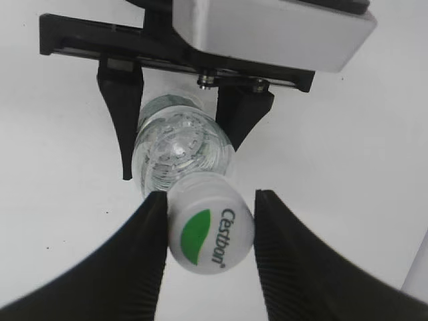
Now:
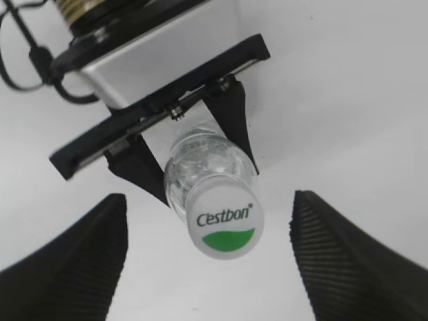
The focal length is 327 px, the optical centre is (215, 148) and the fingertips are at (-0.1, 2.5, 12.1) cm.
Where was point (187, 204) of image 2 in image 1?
[182, 190]
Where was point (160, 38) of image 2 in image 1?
[290, 14]
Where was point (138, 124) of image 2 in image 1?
[151, 59]
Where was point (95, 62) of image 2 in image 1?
out of view
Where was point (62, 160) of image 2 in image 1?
[52, 31]
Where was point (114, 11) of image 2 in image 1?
out of view
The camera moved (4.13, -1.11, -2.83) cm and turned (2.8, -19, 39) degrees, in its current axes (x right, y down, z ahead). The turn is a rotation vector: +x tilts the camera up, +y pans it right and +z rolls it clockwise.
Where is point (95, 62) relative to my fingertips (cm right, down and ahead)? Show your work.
Match in image 1: out of view, so can't triangulate
Depth by eye ≈ 12.9 cm
Right of the camera = (x − centre x) × depth ÷ focal length = (95 − 215) × 12.9 ÷ 327 = -4.7 cm
Down from the camera = (y − centre y) × depth ÷ focal length = (62 − 148) × 12.9 ÷ 327 = -3.4 cm
Offset = (right, down, depth) − fingertips = (-4.7, -3.4, 12.9) − (-0.1, 2.5, 12.1) = (-4.6, -5.9, 0.8) cm
Between the fingers? no
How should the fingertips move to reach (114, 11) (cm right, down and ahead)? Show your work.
Match in image 1: out of view, so can't triangulate
Depth by eye ≈ 18.4 cm
Right of the camera = (x − centre x) × depth ÷ focal length = (114 − 215) × 18.4 ÷ 327 = -5.7 cm
Down from the camera = (y − centre y) × depth ÷ focal length = (11 − 148) × 18.4 ÷ 327 = -7.7 cm
Offset = (right, down, depth) − fingertips = (-5.7, -7.7, 18.4) − (-0.1, 2.5, 12.1) = (-5.6, -10.2, 6.3) cm
Between the fingers? no
